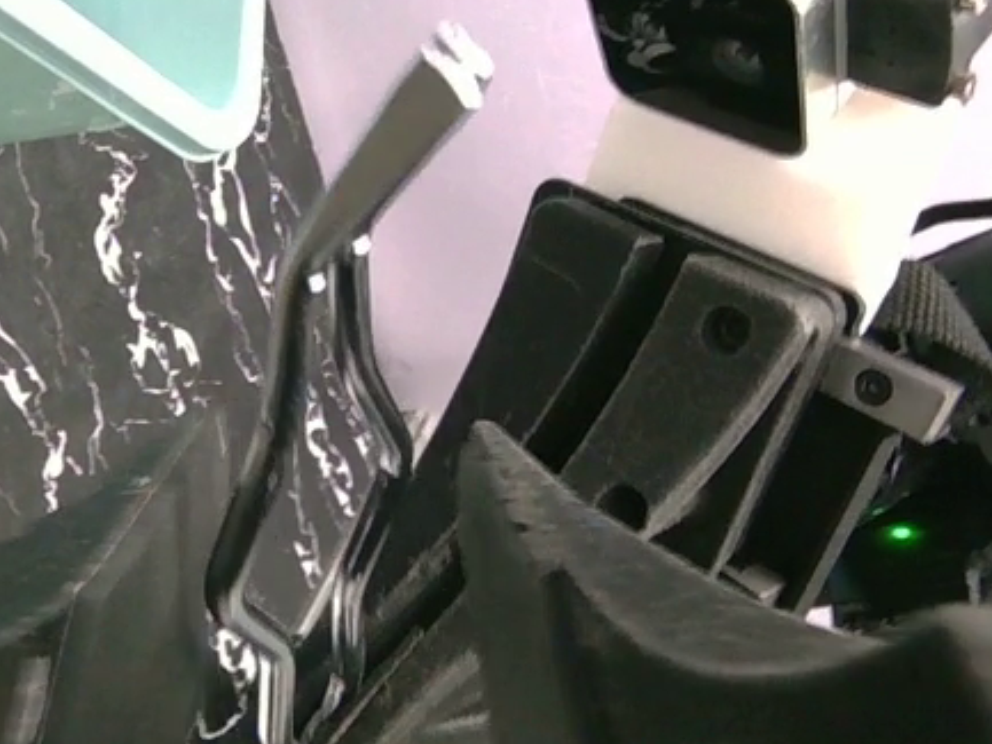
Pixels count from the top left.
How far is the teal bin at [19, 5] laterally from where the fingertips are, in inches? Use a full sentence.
The TCP must translate sideways to align with the teal bin at [19, 5], by 3 inches left.

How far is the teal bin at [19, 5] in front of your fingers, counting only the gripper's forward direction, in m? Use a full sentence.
The fingertips would come level with the teal bin at [19, 5] after a forward move of 0.11 metres.

